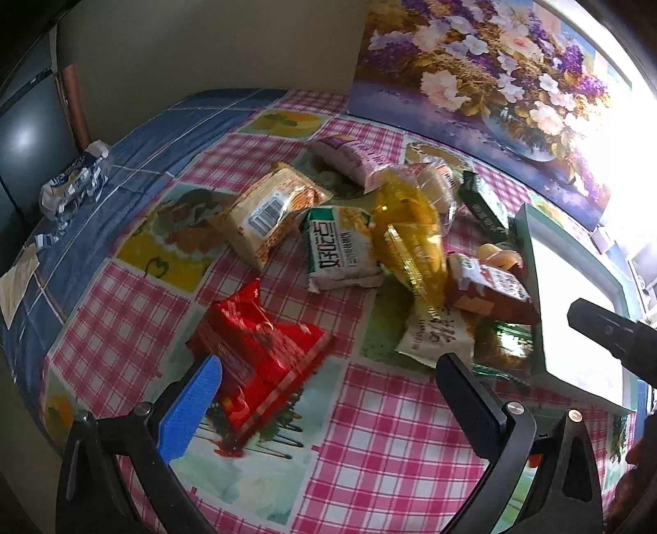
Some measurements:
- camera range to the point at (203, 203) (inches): 9.1
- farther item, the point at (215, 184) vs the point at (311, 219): point at (215, 184)
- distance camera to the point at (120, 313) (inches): 6.3
